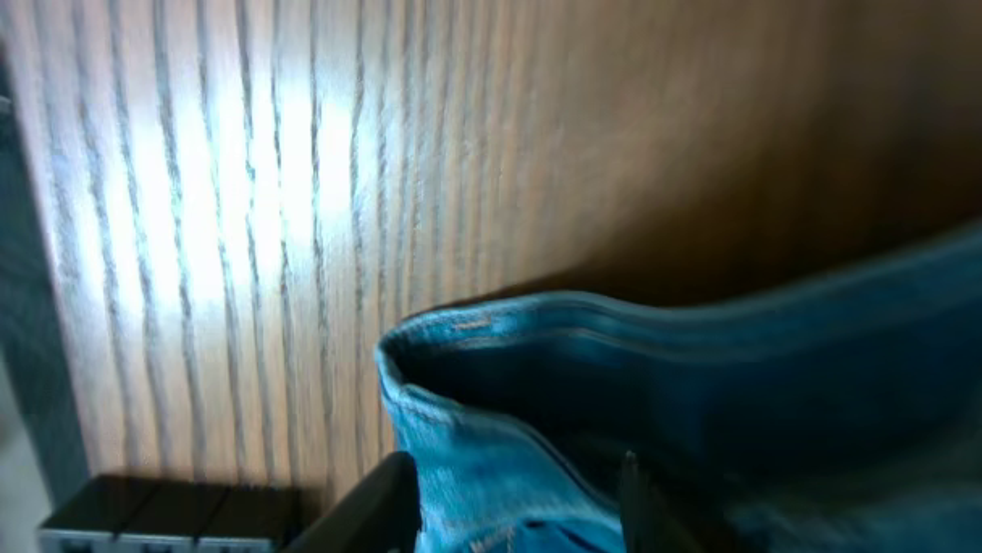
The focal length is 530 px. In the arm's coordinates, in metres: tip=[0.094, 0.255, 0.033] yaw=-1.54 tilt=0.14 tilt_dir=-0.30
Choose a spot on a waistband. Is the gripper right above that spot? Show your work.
Waistband: pixel (533, 350)
Going straight down, the gripper lands at: (511, 382)
Gap right in the picture: about 0.005 m
Gap up in the picture: about 0.009 m
Picture right, in the arm's axes = (cos(yaw), sin(yaw)) = (cos(-1.54), sin(-1.54)) = (0.031, -1.000)
Picture up, in the arm's axes = (-sin(yaw), cos(yaw)) = (1.000, 0.031)
Move = gap right * picture right + gap up * picture up = 0.005 * (0.031, -1.000) + 0.009 * (1.000, 0.031) = (0.009, -0.005) m
Target = tip + move = (0.094, 0.255) + (0.009, -0.005) = (0.103, 0.250) m
Length of the move = sqrt(0.009^2 + (-0.005)^2) = 0.010 m
Lined up (within 0.02 m)? 0.010 < 0.02, so yes
